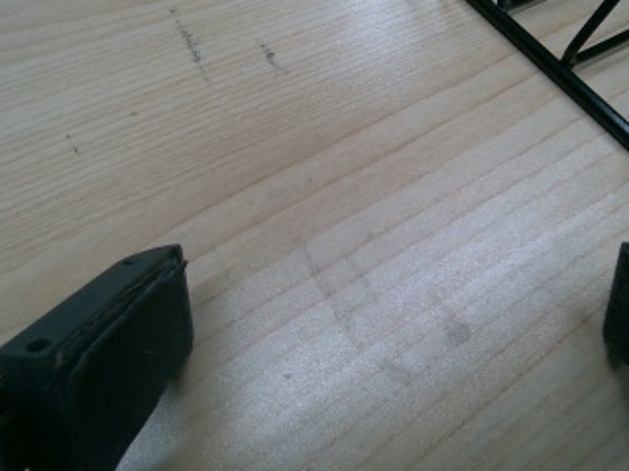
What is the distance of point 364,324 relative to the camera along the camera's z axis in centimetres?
9.9

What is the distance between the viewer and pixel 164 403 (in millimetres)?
97

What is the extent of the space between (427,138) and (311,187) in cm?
3.7

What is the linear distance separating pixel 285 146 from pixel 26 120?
0.080m

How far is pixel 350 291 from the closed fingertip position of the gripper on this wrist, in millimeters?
15

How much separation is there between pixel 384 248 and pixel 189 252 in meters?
0.050

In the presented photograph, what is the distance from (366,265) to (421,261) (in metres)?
0.014

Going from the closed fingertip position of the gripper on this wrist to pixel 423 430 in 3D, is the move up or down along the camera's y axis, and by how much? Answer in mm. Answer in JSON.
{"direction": "down", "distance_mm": 34}

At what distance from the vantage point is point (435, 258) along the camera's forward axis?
105mm

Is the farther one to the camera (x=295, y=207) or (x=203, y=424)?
(x=295, y=207)

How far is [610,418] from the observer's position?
0.279 ft

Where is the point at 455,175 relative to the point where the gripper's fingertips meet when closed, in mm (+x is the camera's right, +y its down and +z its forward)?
(19, -24, 2)

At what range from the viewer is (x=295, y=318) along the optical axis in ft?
0.334

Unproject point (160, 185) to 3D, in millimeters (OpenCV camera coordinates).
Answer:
(-42, -14, 122)

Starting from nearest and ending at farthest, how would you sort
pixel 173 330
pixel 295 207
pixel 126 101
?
pixel 173 330 → pixel 295 207 → pixel 126 101

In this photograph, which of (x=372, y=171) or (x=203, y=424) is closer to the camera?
(x=203, y=424)

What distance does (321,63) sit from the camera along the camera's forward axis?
137 mm

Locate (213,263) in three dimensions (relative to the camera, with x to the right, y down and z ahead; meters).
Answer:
(-0.025, 0.007, 0.110)

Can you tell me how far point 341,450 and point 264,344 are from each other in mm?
28

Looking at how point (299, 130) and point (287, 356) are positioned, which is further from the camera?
point (299, 130)

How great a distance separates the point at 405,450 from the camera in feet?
0.286

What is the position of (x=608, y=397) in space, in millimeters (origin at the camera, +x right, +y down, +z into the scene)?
(64, 35, 87)

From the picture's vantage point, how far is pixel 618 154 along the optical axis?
112mm

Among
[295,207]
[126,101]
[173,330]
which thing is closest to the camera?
[173,330]

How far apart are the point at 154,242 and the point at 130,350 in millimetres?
50

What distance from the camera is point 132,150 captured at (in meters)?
0.128

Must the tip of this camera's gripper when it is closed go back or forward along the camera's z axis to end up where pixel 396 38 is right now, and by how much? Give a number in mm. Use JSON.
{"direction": "forward", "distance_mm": 27}
